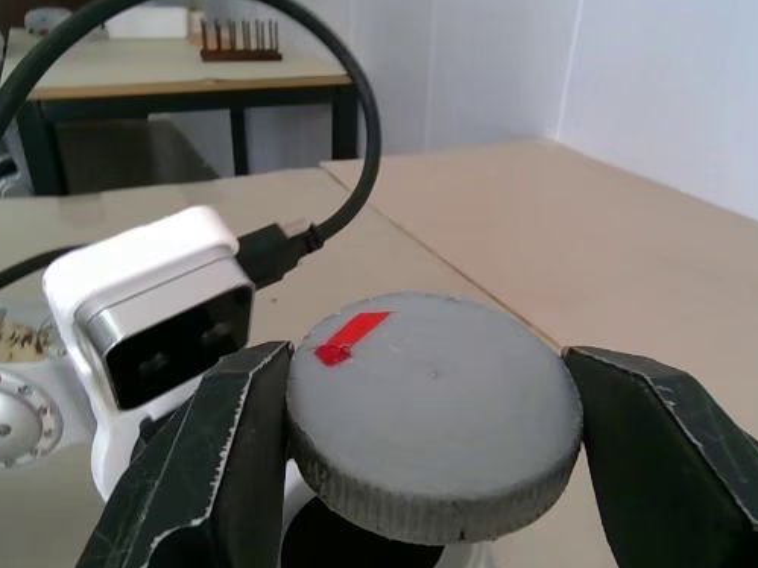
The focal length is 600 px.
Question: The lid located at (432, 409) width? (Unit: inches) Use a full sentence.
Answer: The span of the lid located at (432, 409) from edge to edge is 1.7 inches.

